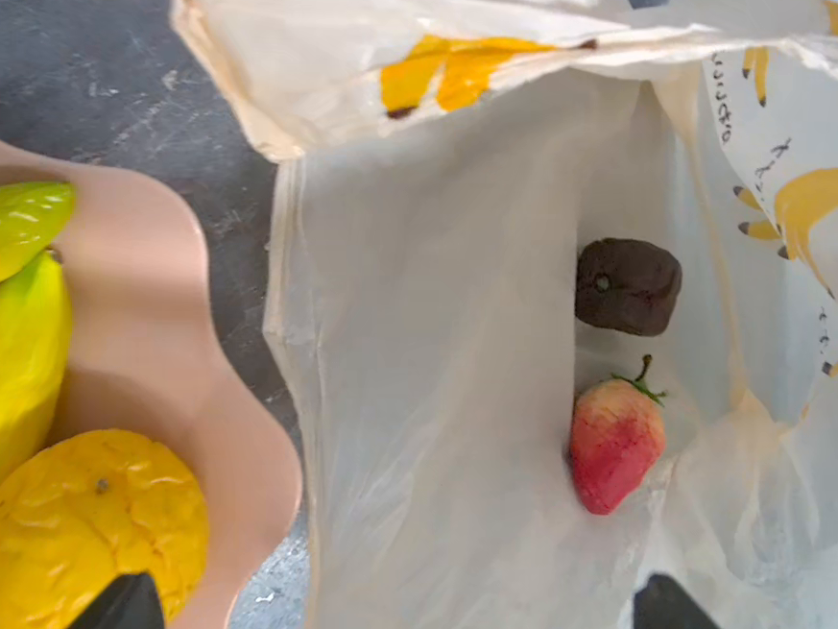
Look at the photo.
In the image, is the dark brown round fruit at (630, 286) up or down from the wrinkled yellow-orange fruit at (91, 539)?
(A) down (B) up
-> (B)
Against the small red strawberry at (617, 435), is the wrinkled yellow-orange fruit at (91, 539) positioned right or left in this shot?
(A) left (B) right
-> (A)
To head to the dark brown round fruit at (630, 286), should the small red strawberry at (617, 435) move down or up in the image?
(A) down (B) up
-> (B)
